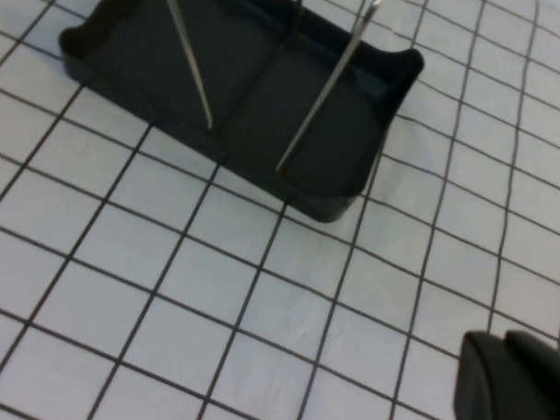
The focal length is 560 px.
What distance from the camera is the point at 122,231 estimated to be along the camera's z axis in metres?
0.322

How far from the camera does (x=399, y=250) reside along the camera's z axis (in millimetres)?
364

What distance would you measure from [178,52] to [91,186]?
0.121 m

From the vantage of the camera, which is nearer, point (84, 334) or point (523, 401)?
point (523, 401)

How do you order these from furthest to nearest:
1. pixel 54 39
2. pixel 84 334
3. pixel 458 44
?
pixel 458 44, pixel 54 39, pixel 84 334

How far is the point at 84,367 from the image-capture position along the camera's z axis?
0.933 ft

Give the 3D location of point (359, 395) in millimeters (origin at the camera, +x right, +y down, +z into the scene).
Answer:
(45, 105, 314)

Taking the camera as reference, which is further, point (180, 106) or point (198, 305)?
point (180, 106)

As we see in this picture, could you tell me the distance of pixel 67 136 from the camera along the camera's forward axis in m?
0.341

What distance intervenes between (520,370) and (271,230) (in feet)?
0.836

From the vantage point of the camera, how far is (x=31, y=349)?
0.925 feet

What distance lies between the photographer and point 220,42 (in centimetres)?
40.9

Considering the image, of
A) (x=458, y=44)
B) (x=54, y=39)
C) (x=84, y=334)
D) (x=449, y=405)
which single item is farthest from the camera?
(x=458, y=44)

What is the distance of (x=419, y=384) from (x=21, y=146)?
271 mm

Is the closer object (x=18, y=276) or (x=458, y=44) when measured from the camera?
(x=18, y=276)

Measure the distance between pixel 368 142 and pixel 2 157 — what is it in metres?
0.236

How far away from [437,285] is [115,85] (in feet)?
0.783

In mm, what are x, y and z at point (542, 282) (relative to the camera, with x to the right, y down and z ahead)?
(178, 49, 382)

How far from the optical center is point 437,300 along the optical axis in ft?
1.163

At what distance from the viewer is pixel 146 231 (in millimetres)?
325

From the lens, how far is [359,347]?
0.327 meters

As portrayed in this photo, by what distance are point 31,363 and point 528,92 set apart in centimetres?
41.5

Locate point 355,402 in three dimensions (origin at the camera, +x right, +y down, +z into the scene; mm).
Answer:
(42, 108, 311)
